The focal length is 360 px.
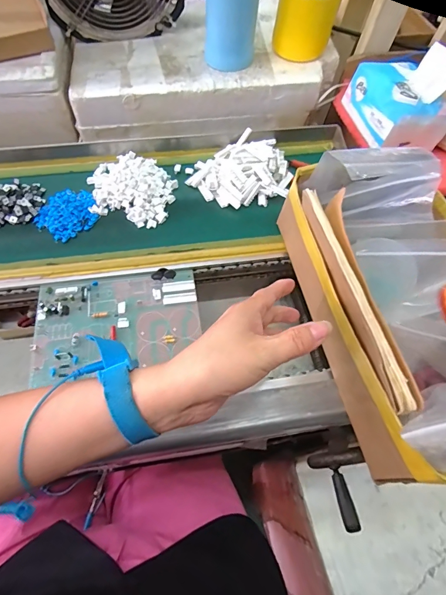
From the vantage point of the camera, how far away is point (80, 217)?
17.86 inches

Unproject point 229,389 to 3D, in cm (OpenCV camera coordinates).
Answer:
(0.3, 5.8, 24.8)

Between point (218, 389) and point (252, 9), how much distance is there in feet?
1.735

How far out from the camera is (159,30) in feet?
1.807

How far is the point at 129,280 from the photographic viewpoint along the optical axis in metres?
0.437

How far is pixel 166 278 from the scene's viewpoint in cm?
44.2

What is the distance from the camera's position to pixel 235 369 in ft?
0.808

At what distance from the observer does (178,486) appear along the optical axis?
0.487 m

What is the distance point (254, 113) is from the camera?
57.2 centimetres

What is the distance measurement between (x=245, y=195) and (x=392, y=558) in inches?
20.99

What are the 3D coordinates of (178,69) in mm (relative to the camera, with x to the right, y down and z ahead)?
(-72, -372, 528)

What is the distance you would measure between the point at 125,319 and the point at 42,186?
0.244 meters

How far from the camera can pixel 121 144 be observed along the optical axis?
0.509 metres

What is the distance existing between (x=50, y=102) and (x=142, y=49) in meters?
0.181

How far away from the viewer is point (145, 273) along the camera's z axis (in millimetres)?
443

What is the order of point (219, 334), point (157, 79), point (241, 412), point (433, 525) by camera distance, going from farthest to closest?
point (433, 525) → point (157, 79) → point (241, 412) → point (219, 334)

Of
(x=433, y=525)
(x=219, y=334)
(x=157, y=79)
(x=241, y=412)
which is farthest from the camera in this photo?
(x=433, y=525)

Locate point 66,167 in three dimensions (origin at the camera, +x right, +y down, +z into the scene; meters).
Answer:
(-0.235, -0.196, 0.499)

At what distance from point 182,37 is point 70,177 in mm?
323

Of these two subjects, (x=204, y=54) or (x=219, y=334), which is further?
(x=204, y=54)

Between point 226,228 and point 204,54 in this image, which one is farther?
point 204,54

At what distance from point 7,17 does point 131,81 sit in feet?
0.906

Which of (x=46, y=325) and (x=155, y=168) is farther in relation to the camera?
(x=155, y=168)
